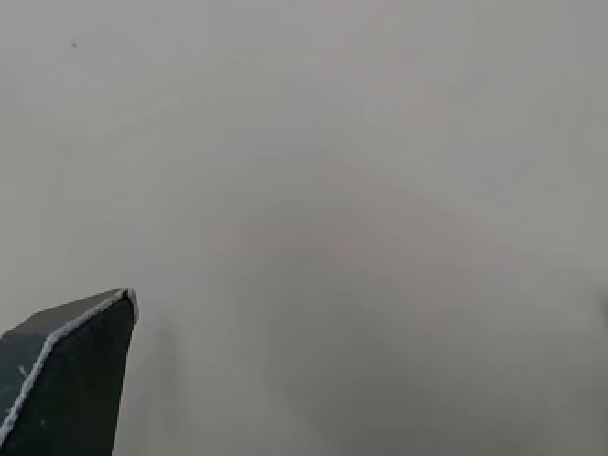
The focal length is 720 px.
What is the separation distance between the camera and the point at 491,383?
104 mm

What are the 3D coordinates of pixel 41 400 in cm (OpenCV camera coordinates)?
(-2.5, 1.6, 6.8)

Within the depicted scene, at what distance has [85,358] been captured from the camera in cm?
8.1

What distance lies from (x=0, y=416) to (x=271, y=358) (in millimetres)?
57

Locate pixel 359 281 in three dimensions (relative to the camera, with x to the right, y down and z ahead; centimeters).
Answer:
(0.9, 0.9, 12.1)

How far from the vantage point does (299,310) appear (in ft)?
0.396

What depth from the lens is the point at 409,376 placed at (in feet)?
0.356

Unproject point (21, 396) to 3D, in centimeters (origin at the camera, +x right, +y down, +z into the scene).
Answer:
(-2.6, 1.5, 6.5)

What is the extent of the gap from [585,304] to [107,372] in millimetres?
69

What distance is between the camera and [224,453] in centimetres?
10.8

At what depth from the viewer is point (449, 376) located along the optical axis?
0.107m

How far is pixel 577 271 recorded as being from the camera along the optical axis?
0.364 ft

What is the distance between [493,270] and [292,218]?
38mm

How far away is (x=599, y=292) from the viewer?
0.108 meters

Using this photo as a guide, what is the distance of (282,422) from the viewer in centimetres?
10.9

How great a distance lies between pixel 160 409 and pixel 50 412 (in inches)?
1.88

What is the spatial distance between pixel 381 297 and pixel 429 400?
0.020 metres

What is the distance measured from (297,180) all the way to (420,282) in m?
0.034
